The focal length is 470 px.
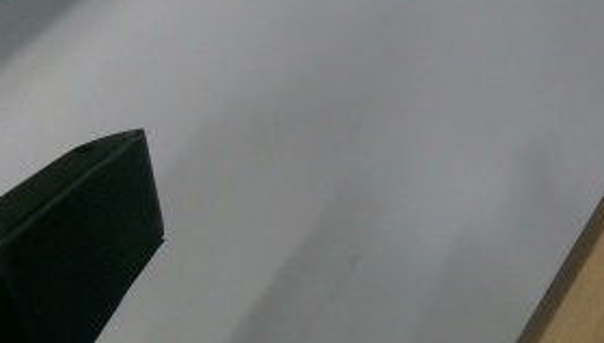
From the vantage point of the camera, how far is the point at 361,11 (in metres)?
0.172

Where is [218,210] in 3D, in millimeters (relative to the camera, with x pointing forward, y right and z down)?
(148, -25, 12)

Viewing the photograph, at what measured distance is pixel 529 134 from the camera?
135mm

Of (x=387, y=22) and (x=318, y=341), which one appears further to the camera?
(x=387, y=22)

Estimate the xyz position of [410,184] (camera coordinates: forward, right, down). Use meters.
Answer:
(0.137, 0.033, 0.004)

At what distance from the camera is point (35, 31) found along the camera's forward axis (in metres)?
0.205

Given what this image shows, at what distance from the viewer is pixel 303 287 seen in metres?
0.131

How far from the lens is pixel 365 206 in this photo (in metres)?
0.137

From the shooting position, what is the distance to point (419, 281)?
124 mm

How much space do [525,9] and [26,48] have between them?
0.639 ft

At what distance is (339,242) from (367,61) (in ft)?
0.215

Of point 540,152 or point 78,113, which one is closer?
point 540,152

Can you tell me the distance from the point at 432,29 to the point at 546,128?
0.176ft

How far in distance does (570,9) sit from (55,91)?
191mm

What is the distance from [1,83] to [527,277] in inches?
7.96

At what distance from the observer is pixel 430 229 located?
129 millimetres

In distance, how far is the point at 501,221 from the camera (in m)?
0.126

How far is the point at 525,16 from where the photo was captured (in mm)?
154

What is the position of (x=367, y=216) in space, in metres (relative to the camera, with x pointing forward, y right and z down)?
(0.136, 0.019, 0.013)

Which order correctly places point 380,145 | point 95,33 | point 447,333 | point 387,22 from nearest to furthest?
point 447,333 < point 380,145 < point 387,22 < point 95,33

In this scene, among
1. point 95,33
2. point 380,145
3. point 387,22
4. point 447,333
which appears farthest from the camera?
point 95,33

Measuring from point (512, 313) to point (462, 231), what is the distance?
0.025 m

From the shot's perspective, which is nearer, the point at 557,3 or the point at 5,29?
the point at 557,3
